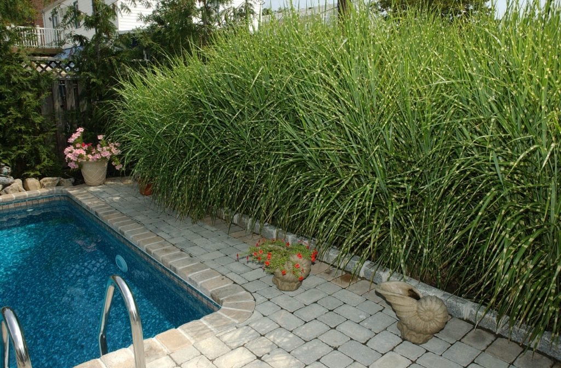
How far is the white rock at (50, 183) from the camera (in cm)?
752.0
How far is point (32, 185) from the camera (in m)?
7.406
